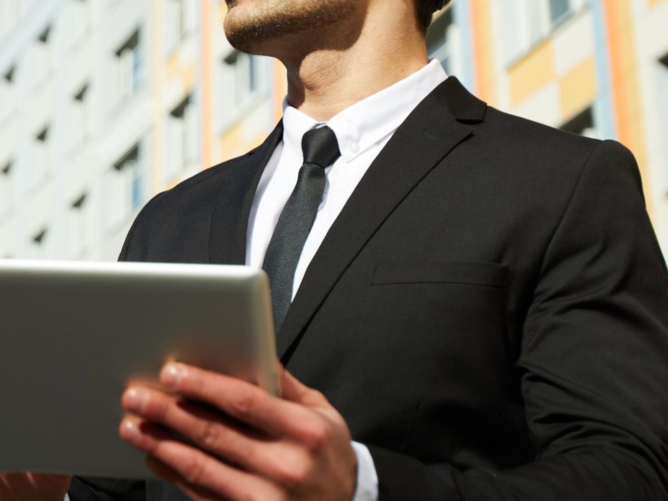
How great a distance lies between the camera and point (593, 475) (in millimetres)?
2123

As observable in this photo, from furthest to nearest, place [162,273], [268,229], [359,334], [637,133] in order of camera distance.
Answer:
[637,133]
[268,229]
[359,334]
[162,273]

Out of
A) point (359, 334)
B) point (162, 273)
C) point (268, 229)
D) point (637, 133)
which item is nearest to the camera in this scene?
point (162, 273)

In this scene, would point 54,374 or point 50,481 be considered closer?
point 54,374

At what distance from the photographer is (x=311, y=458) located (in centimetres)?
182

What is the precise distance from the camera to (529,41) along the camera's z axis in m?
21.1

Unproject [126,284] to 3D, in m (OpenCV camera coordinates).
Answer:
(-0.25, 0.04, 1.79)

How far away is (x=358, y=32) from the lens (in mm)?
3244

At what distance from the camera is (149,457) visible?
1.87 metres

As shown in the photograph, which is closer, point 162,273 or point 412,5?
point 162,273

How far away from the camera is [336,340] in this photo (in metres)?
2.45

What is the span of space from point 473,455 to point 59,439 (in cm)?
71

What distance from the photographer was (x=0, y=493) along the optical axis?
8.31 ft

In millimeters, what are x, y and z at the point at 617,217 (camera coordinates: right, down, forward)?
(476, -58, 2574)

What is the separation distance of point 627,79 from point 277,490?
1768 centimetres

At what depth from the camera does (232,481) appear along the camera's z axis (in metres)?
1.81

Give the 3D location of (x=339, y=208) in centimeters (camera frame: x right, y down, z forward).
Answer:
(1, -8, 282)

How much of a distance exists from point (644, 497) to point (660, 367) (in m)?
0.29

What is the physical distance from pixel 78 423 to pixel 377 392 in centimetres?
56

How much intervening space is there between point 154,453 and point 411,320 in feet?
2.33

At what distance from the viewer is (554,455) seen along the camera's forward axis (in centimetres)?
219

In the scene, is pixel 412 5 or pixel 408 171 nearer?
pixel 408 171

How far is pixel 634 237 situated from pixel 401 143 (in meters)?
0.46
